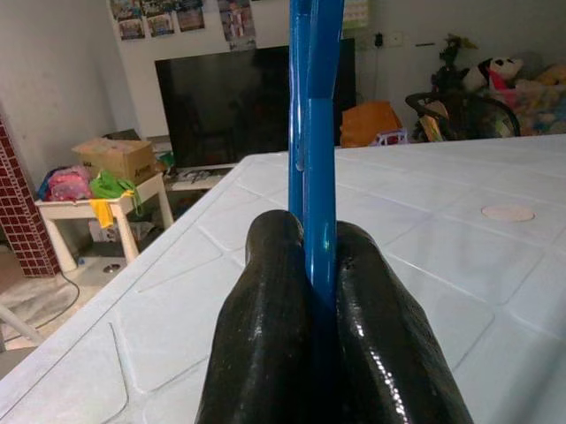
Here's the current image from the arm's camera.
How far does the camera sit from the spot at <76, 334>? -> Approx. 25.6 cm
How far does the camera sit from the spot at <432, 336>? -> Approx. 6.3 cm
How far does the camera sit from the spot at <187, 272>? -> Approx. 32.6 cm
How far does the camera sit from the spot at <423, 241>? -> Approx. 33.8 cm
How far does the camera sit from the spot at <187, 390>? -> Approx. 19.9 cm
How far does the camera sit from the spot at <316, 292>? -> Approx. 6.7 cm
